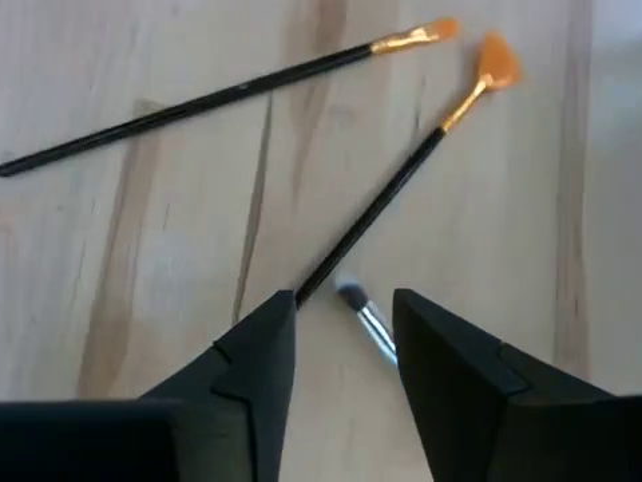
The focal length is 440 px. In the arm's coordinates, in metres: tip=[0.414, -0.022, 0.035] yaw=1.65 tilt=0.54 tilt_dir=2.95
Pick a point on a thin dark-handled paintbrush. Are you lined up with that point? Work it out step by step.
Thin dark-handled paintbrush: at (428, 34)
Going straight down, the gripper lands at: (322, 310)
Offset right in the image ≈ 0.042 m
Offset up in the image ≈ 0.107 m
Image right, in the arm's axes = (cos(yaw), sin(yaw)) = (cos(1.65), sin(1.65)) = (-0.079, 0.997)
Image up, in the arm's axes = (-sin(yaw), cos(yaw)) = (-0.997, -0.079)
Move = offset right * image right + offset up * image up = 0.042 * (-0.079, 0.997) + 0.107 * (-0.997, -0.079) = (-0.110, 0.033) m
Goal = tip + move = (0.414, -0.022) + (-0.110, 0.033) = (0.304, 0.011) m
Distance to move = sqrt((-0.110)^2 + 0.033^2) = 0.115 m
Lined up (within 0.02 m)? 0.115 >= 0.02, so no
